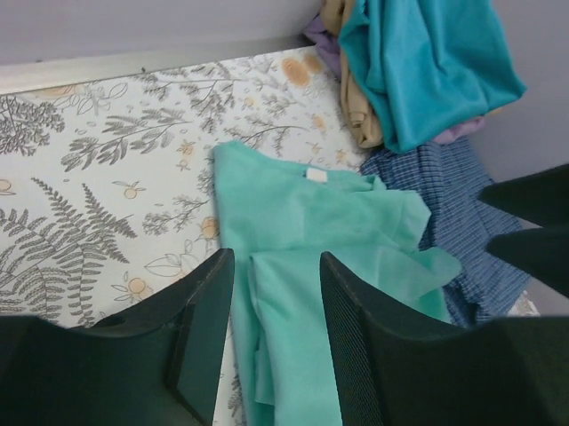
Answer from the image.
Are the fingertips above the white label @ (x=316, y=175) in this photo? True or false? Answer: false
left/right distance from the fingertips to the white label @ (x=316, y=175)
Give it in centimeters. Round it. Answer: right: 4 centimeters
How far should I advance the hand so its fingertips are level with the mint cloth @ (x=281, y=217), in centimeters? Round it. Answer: roughly 11 centimeters
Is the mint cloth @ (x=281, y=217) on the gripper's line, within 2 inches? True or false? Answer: false
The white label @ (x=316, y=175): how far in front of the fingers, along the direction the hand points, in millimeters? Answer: roughly 177 millimeters
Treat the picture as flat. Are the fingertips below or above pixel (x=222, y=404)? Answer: above
